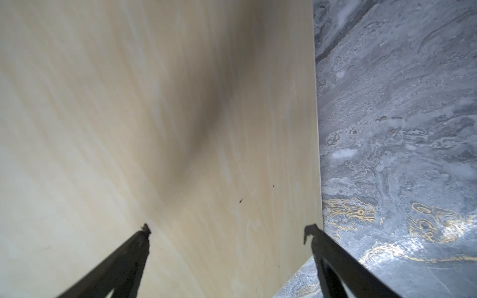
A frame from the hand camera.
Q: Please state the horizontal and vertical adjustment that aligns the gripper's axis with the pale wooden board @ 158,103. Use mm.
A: 49 millimetres to the left and 62 millimetres up.
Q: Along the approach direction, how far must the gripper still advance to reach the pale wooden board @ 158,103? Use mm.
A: 47 millimetres.
